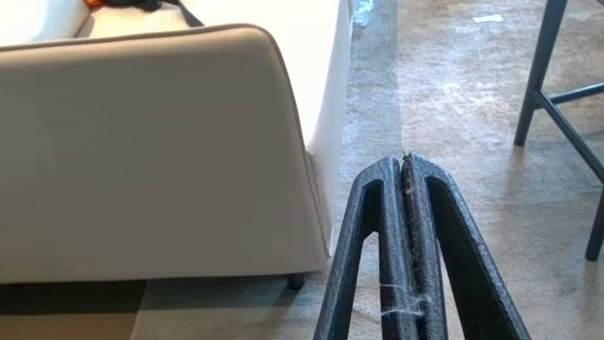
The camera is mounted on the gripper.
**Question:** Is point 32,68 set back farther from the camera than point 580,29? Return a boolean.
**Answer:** false

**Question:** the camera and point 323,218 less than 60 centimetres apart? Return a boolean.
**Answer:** false

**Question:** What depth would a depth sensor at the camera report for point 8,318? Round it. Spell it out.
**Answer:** one hundred forty-two centimetres

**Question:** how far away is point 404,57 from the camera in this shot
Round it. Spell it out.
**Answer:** one hundred eighty-two centimetres

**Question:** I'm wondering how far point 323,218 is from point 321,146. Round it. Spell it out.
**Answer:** thirteen centimetres

